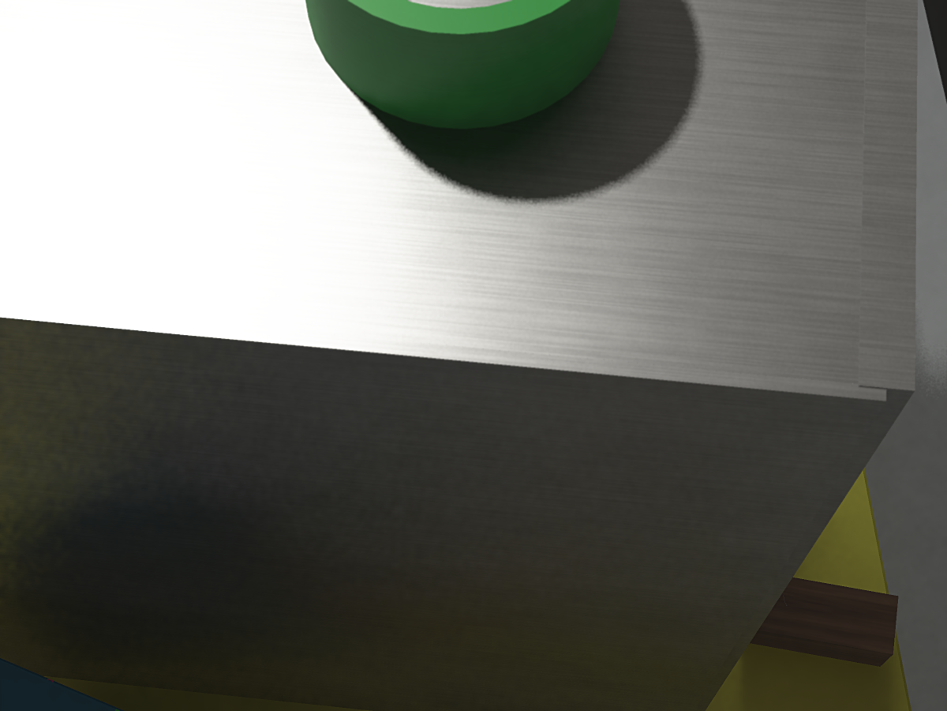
**Question:** Distance of the block at pixel [832, 622] from the lens?
[A] 43 cm
[B] 20 cm
[C] 93 cm
**Answer:** [C]

**Question:** Distance of the spot at pixel [942, 282] from the lens?
[A] 117 cm
[B] 50 cm
[C] 180 cm
[D] 76 cm
**Answer:** [C]

**Question:** Distance of the spot at pixel [91, 660] from the lens?
[A] 90 cm
[B] 373 cm
[C] 762 cm
[D] 183 cm
**Answer:** [A]

